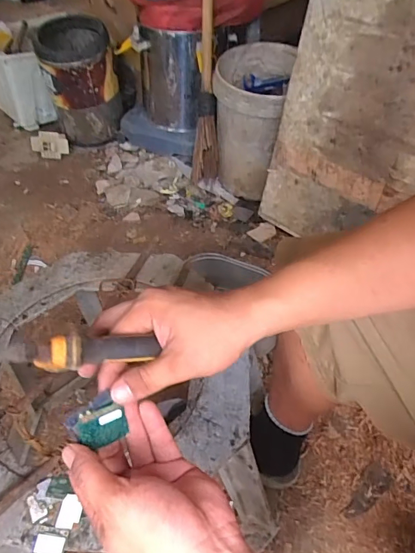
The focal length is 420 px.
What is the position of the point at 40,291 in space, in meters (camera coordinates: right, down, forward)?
(-0.249, 0.023, 0.626)

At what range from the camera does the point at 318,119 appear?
38.74 inches

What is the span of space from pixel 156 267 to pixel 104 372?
346 mm

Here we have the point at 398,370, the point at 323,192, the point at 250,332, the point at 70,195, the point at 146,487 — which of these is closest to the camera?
the point at 146,487

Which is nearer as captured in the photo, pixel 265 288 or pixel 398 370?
pixel 265 288

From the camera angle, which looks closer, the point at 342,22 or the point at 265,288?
the point at 265,288

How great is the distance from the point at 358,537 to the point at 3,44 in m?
2.000

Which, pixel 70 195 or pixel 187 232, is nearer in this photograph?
pixel 187 232

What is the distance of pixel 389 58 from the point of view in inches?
32.70

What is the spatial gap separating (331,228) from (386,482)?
55.6 cm

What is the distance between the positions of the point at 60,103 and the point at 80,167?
0.226 metres

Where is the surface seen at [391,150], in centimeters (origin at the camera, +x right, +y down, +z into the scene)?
(37.8, -25.9, 87.6)

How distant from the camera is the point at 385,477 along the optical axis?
0.769 metres

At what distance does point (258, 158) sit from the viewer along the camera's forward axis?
126.5 cm

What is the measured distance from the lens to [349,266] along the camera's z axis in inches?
12.36

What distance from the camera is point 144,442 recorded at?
0.319 m

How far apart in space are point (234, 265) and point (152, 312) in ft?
2.169

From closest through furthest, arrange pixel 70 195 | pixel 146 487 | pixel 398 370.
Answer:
pixel 146 487 < pixel 398 370 < pixel 70 195

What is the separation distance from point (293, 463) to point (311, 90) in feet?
2.605

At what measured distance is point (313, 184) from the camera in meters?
1.061

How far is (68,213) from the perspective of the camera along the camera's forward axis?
1307mm

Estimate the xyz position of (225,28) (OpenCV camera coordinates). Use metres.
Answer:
(0.054, -0.763, 1.288)

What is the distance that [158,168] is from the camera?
1463 mm
